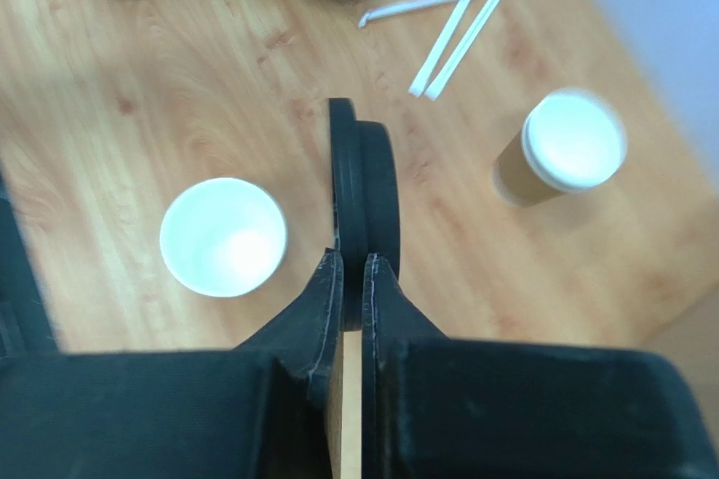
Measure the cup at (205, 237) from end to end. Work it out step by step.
Physical size ≈ 8.9 cm
Edge pixels: (159, 237), (287, 237)
Size in pixels = 287 − 159 = 128 px
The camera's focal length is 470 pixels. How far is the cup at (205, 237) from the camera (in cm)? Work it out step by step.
Depth = focal length × physical size / size in pixels = 470 × 8.9 / 128 = 32.7 cm
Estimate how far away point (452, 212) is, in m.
0.472
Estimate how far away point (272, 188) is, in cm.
45.0
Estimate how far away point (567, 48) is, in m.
0.557
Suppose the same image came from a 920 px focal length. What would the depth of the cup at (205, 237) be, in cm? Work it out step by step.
Depth = focal length × physical size / size in pixels = 920 × 8.9 / 128 = 64.0 cm
